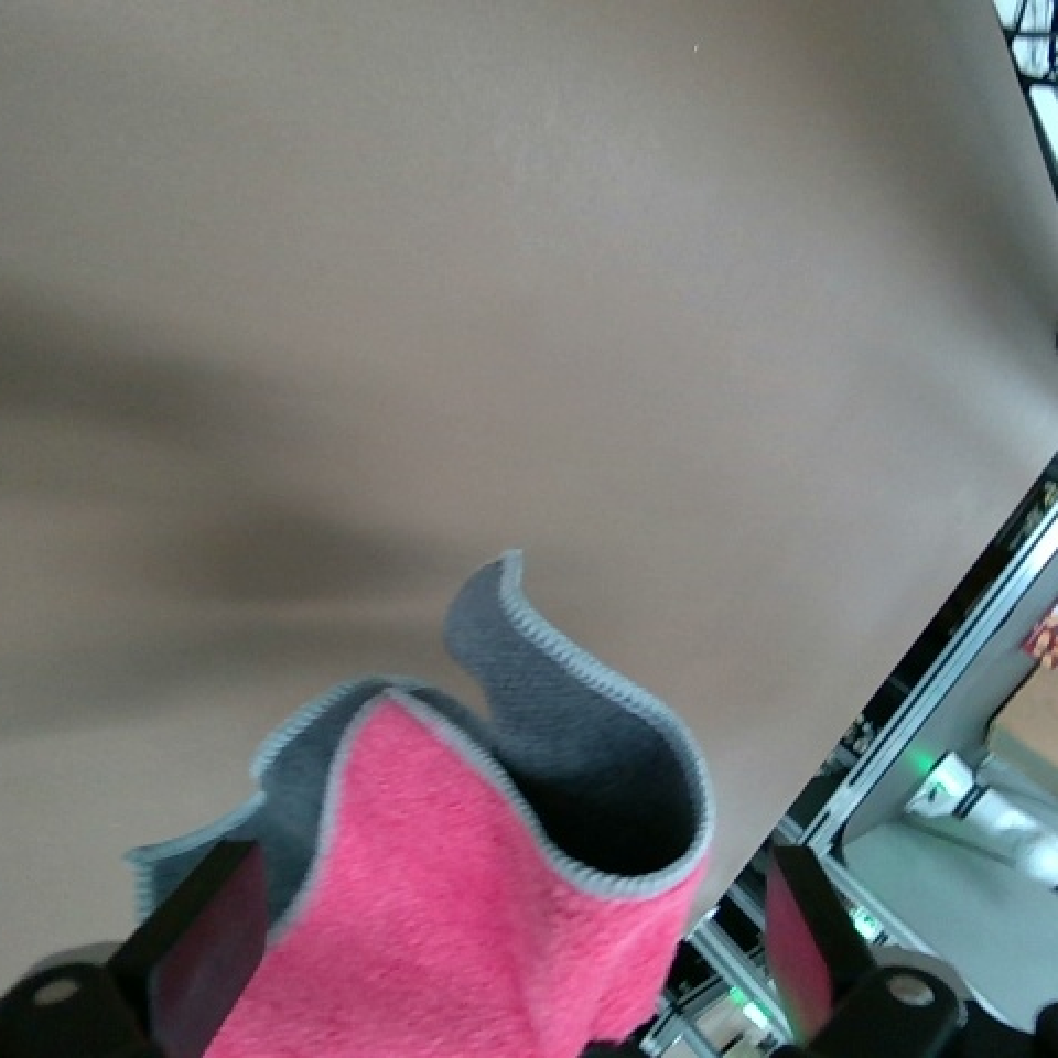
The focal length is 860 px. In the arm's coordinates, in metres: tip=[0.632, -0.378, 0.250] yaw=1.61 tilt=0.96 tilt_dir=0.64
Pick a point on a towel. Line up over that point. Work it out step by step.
Towel: pixel (490, 880)
Spot straight below the gripper: (86, 316)
Offset right in the picture ≈ -0.001 m
Offset up in the picture ≈ -0.044 m
Picture right, in the arm's axes = (cos(yaw), sin(yaw)) = (cos(1.61), sin(1.61)) = (-0.039, 0.999)
Picture up, in the arm's axes = (-sin(yaw), cos(yaw)) = (-0.999, -0.039)
Move = offset right · picture right + offset up · picture up = -0.001 · (-0.039, 0.999) + (-0.044) · (-0.999, -0.039) = (0.044, 0.001) m
Goal = tip + move = (0.632, -0.378) + (0.044, 0.001) = (0.676, -0.377) m
Distance to move = √(0.044² + 0.001²) = 0.044 m
Lined up before moving (within 0.02 m)? 0.044 ≥ 0.02, so no
